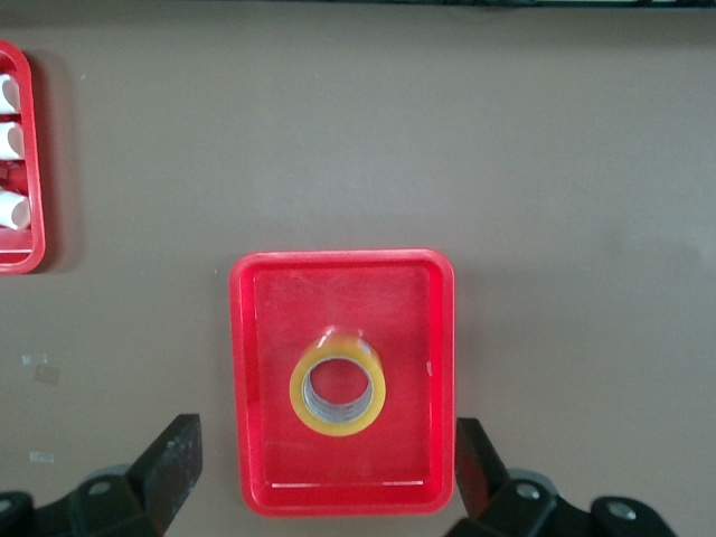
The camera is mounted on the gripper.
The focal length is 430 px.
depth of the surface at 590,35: 506 mm
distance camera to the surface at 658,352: 545 mm
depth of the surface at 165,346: 547 mm
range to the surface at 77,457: 563 mm
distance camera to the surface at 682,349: 544 mm
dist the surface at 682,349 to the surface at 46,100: 845 mm
